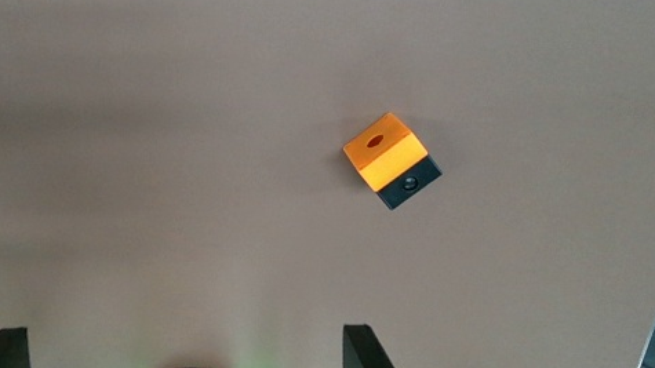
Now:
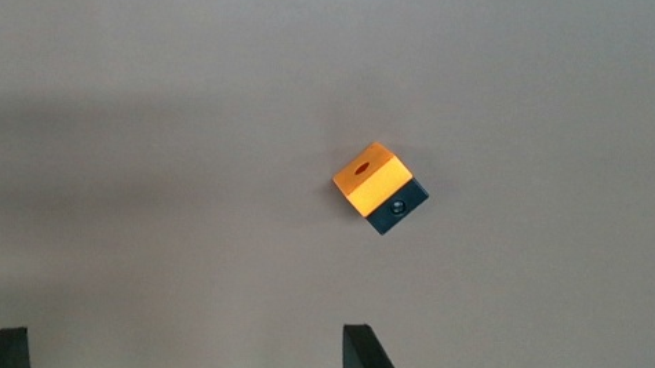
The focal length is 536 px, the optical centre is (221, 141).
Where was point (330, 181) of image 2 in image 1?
[340, 150]
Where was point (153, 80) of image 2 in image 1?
[161, 41]
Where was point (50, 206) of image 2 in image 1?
[50, 167]
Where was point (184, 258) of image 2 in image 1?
[187, 222]
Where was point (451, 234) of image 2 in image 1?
[457, 206]
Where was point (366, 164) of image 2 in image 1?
[379, 137]
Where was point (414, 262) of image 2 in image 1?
[417, 232]
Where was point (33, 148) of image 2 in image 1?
[33, 107]
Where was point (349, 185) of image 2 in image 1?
[361, 159]
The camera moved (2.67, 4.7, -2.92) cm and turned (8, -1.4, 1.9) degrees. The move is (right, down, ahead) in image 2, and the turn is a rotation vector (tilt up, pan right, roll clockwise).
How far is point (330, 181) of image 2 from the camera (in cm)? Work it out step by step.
Match in image 1: (340, 150)
Lens distortion: small
Corrected for the turn = (340, 150) rotated by (-8, 1.4, -1.9) degrees = (357, 222)
Shift in y = 222 - 181 = 41 px
Pixels from centre = 222 - 141 = 81 px
Depth = (focal length * move down - pixels from centre * move ahead) / shift = (536 * 4.7 - 81 * (-2.92)) / 41 = (2519.2 - (-236.52)) / 41 = 2755.72 / 41 = 67.2 cm
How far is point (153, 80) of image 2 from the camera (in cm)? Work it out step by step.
Match in image 1: (161, 41)
Lens distortion: small
Corrected for the turn = (161, 41) rotated by (-8, 1.4, -1.9) degrees = (173, 119)
Shift in y = 119 - 80 = 39 px
Pixels from centre = 119 - 141 = -22 px
Depth = (focal length * move down - pixels from centre * move ahead) / shift = (536 * 4.7 - (-22) * (-2.92)) / 39 = (2519.2 - 64.24) / 39 = 2454.96 / 39 = 62.9 cm
